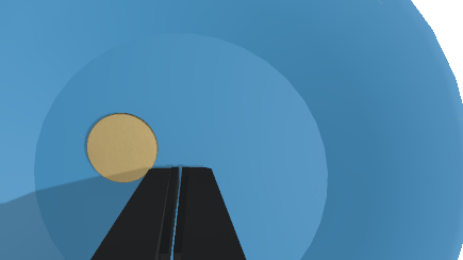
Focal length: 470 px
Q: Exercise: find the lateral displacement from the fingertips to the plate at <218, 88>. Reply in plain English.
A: Close to 0.012 meters right.
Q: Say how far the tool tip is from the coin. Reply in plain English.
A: Close to 0.020 meters.
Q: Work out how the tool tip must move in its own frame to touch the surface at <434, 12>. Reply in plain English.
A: 0.076 meters right, 0.047 meters up and 0.015 meters forward from the fingertips.
